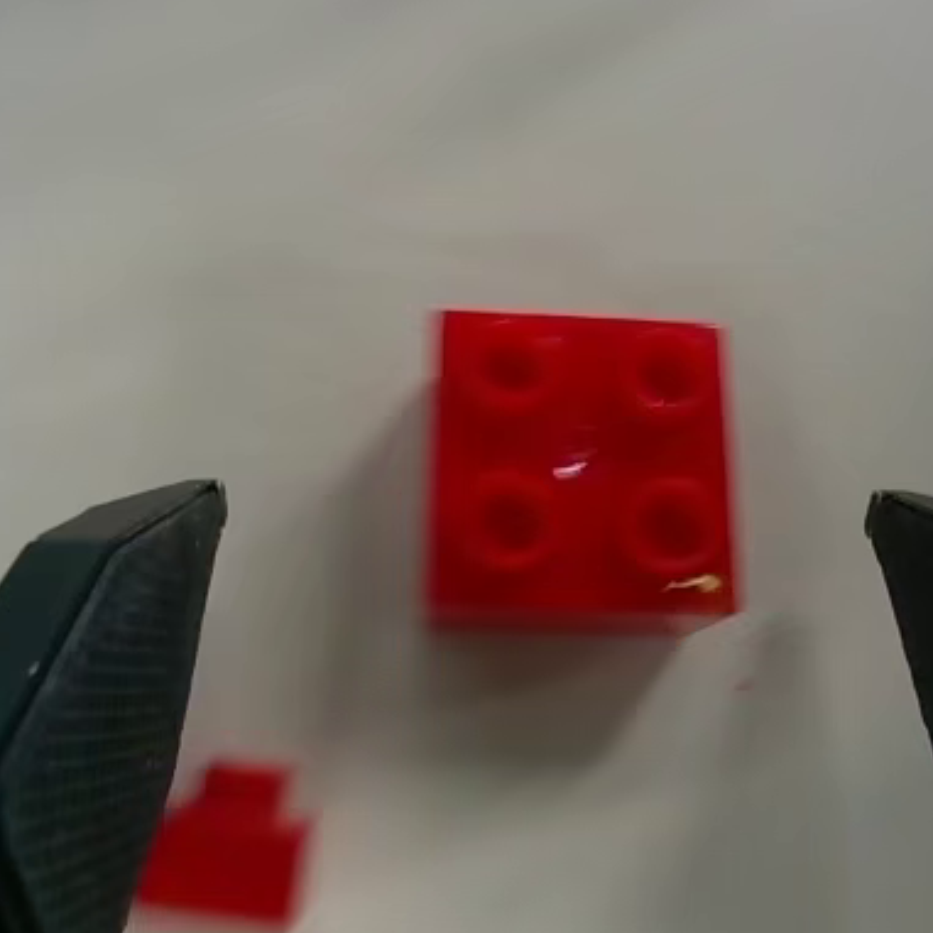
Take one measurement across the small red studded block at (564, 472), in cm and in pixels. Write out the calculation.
Actual size ≈ 3.2 cm
Edges: (431, 468), (727, 477)
Size in pixels = √((727 − 431)² + (477 − 468)²) = 296 px
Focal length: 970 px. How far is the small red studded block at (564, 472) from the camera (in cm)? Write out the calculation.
Depth = focal length × actual size ÷ size in pixels = 970 × 3.2 ÷ 296 = 10.5 cm
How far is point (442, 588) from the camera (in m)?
0.10
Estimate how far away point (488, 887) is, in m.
0.11
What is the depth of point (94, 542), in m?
0.08
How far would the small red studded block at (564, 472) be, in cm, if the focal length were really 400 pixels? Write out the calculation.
Depth = focal length × actual size ÷ size in pixels = 400 × 3.2 ÷ 296 = 4.3 cm
